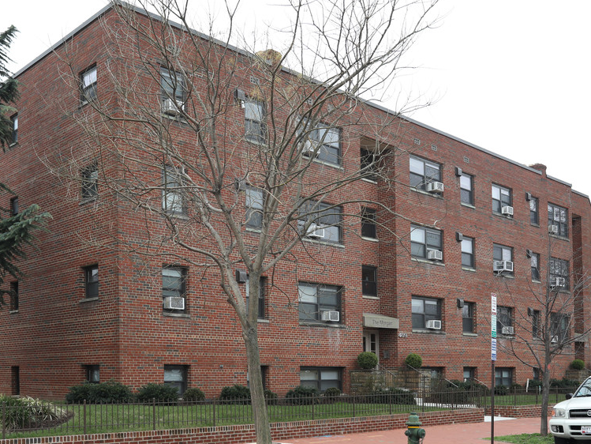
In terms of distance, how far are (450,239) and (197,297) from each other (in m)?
14.2

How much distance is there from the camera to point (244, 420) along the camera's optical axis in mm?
17950

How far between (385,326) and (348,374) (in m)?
2.70

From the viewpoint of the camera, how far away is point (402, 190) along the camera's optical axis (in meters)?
31.5

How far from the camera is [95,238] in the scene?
2162cm

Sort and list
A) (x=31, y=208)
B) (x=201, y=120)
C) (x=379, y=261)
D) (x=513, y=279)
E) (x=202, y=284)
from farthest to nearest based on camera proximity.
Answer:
(x=513, y=279) > (x=379, y=261) > (x=202, y=284) > (x=31, y=208) > (x=201, y=120)

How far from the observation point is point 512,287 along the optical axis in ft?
122

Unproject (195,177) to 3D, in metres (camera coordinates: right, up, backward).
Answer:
(-3.03, 1.35, -23.25)

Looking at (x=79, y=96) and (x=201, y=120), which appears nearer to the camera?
(x=201, y=120)

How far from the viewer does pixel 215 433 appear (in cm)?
1648

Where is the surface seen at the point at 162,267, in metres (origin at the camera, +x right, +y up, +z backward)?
(-3.66, -1.25, -21.25)

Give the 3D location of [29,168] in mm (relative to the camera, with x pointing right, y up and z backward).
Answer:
(-9114, 1823, -26096)

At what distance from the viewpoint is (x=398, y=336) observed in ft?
98.8

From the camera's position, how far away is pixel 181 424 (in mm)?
16563

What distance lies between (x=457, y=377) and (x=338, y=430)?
595 inches

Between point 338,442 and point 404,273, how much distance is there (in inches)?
549

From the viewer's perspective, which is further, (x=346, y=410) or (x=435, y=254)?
(x=435, y=254)

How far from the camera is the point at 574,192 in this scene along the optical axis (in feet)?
148

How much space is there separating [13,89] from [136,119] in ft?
32.5

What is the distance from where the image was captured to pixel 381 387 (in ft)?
89.6

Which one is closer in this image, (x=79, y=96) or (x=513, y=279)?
(x=79, y=96)

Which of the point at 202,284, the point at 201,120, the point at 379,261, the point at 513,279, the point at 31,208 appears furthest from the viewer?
the point at 513,279

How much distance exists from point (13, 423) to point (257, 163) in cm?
1187
